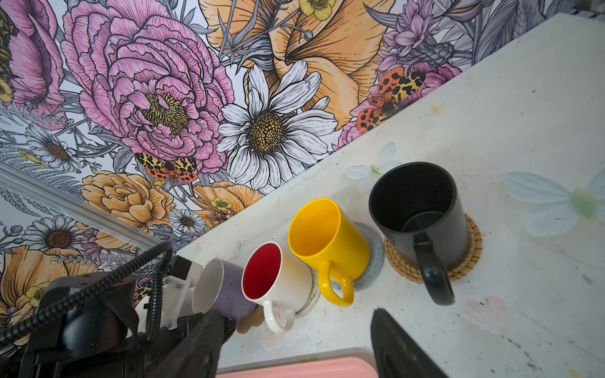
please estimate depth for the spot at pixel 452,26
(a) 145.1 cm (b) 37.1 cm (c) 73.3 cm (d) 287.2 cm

(b) 37.1 cm

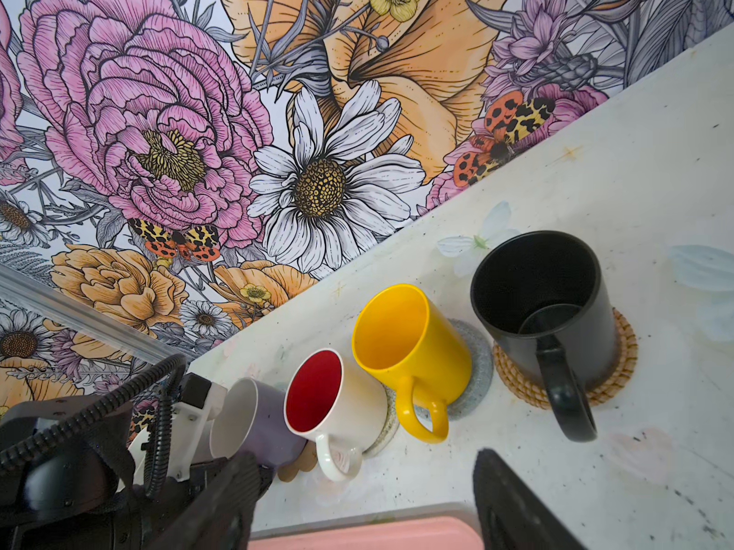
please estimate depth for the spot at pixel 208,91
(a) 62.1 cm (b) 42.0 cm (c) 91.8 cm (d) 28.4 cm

(b) 42.0 cm

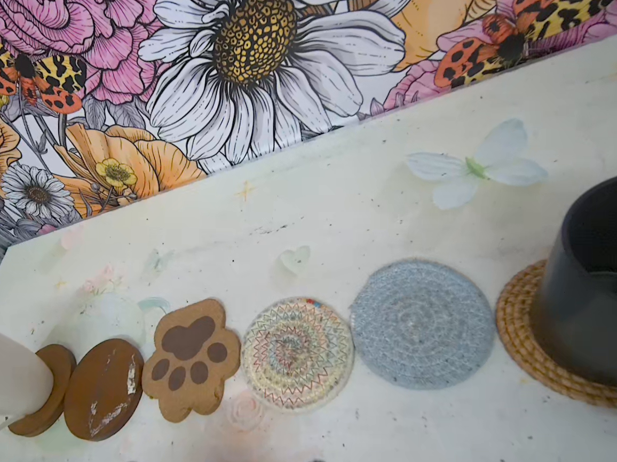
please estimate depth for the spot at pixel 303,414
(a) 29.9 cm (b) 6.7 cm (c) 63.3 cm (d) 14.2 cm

(a) 29.9 cm

